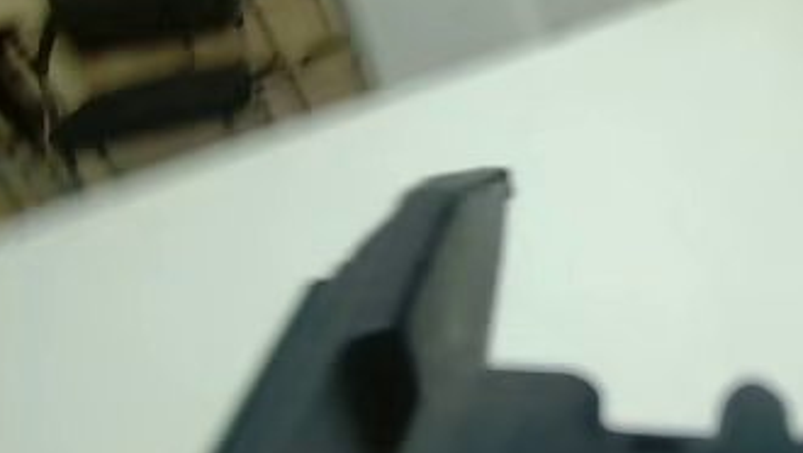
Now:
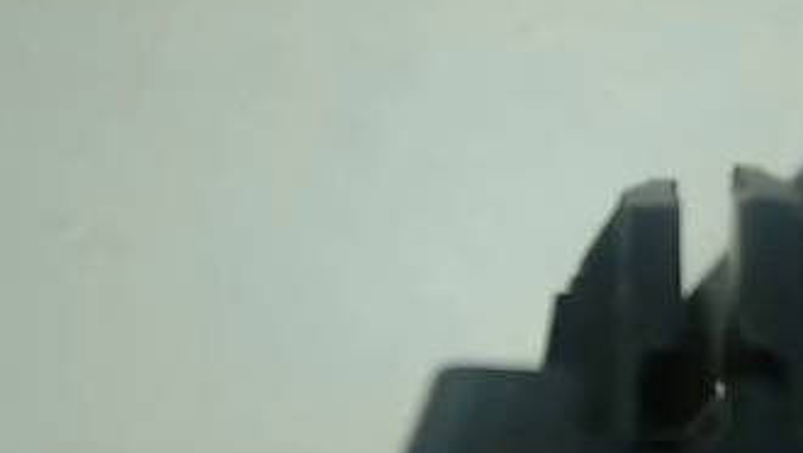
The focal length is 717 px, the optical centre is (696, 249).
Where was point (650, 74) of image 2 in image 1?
out of view
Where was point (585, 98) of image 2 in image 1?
[796, 340]
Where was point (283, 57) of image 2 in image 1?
[529, 301]
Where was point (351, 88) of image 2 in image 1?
[595, 329]
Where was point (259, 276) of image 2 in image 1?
out of view
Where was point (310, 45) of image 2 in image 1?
[549, 291]
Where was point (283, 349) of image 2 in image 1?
out of view
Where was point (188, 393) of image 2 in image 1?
out of view
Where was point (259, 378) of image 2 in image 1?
out of view
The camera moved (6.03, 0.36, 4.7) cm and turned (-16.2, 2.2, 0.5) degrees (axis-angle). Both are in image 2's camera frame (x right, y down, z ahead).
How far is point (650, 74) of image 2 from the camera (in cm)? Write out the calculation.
In image 1: out of view, so can't triangulate
Depth by eye: about 22.2 cm
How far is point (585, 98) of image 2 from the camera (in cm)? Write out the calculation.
In image 1: (796, 340)
Lens distortion: small
Corrected for the turn = (796, 340) rotated by (16.2, -2.2, -0.5) degrees = (768, 135)
Parallax in x = 768 - 585 = 183 px
Pixels from centre = 768 - 696 = 72 px
Depth = (focal length * move right - pixels from centre * move ahead) / parallax = (717 * 6.03 - 72 * 4.7) / 183 = (4323.51 - 338.4) / 183 = 3985.11 / 183 = 21.8 cm
